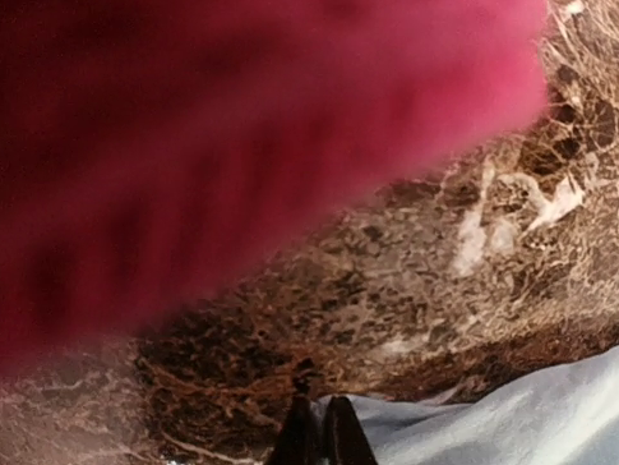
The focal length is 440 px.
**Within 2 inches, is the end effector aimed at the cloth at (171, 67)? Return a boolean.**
false

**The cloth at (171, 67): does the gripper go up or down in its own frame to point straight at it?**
To aim directly at the cloth at (171, 67), the end effector must shift, in its own frame, up.

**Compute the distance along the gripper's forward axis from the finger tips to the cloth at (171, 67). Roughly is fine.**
The along-axis distance from the fingertips to the cloth at (171, 67) works out to 1 inch.

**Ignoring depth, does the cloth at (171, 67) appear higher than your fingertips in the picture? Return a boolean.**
True.

